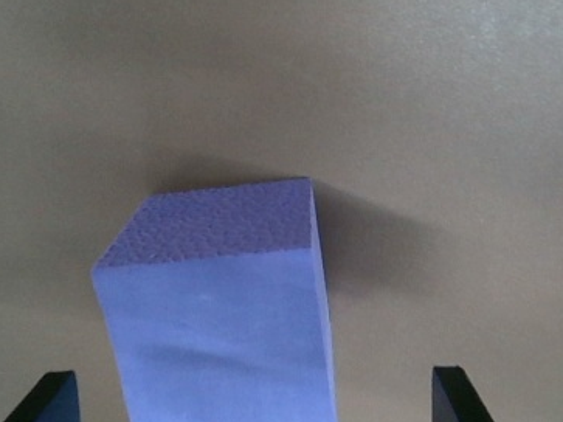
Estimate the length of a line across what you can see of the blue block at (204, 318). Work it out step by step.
Physical size ≈ 6.0 cm
Edge pixels: (108, 330), (326, 304)
Size in pixels = √((326 − 108)² + (330 − 304)²) = 220 px
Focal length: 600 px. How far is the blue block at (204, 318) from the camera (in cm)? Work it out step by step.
Depth = focal length × physical size / size in pixels = 600 × 6.0 / 220 = 16.4 cm
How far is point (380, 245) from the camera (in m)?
0.218
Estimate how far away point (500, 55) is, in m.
0.198
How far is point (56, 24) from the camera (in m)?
0.200
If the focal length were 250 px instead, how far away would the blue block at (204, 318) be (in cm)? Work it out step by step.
Depth = focal length × physical size / size in pixels = 250 × 6.0 / 220 = 6.8 cm
